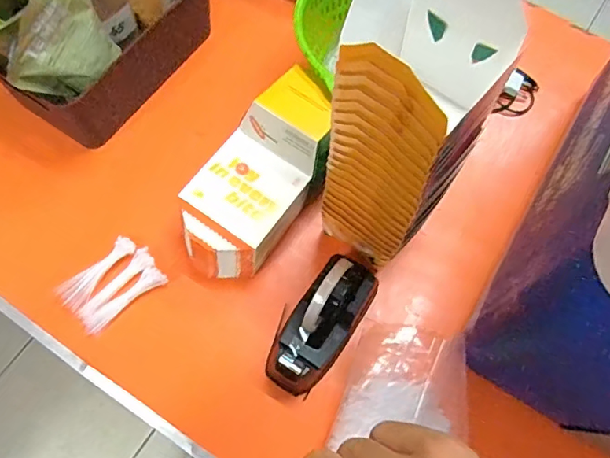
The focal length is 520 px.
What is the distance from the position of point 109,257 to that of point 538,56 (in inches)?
25.67

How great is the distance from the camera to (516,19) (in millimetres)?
403

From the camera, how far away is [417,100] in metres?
0.344

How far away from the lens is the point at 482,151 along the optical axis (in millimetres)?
730

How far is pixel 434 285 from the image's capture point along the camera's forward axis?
0.653m

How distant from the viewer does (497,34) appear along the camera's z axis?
412mm

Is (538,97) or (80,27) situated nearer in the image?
(80,27)

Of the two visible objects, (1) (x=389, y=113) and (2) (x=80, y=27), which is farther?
(2) (x=80, y=27)

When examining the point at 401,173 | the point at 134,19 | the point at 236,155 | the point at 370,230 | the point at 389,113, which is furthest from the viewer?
the point at 134,19

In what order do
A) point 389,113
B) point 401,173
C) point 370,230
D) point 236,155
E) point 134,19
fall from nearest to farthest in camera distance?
1. point 389,113
2. point 401,173
3. point 370,230
4. point 236,155
5. point 134,19

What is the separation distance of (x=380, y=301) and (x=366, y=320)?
1.29 inches

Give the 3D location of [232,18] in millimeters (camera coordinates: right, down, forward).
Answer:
(-105, -303, 751)

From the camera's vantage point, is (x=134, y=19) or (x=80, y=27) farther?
(x=134, y=19)

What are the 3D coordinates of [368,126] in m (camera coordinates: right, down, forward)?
(0.048, -0.078, 0.396)

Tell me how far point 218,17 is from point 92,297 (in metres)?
0.424

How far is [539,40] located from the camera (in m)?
0.767

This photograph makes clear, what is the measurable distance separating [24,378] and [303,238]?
3.324 feet

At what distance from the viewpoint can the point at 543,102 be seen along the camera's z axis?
0.732m

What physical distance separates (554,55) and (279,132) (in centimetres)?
44.8

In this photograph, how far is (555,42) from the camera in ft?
2.517

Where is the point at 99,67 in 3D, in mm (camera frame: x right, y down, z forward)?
(-240, -189, 608)

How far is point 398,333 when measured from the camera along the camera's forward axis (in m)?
0.603

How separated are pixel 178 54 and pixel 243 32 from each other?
0.107 meters
